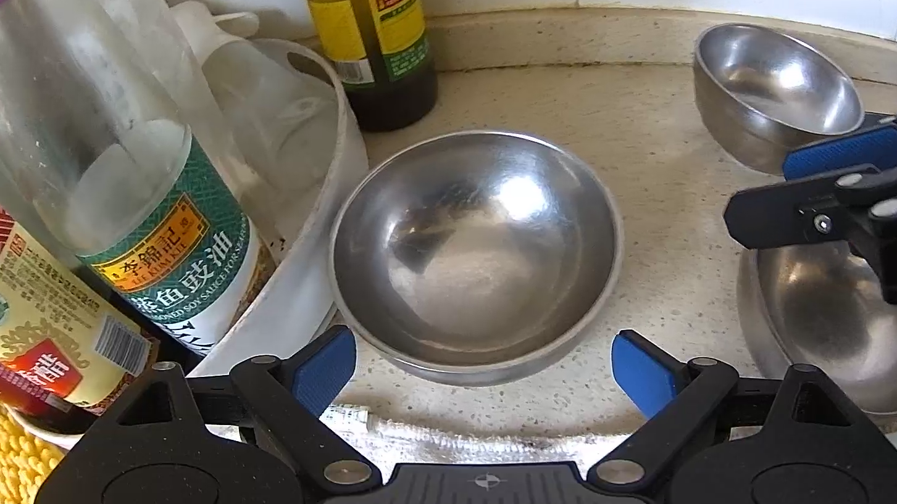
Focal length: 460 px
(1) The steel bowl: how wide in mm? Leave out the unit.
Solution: 107
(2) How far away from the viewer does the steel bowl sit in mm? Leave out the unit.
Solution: 188
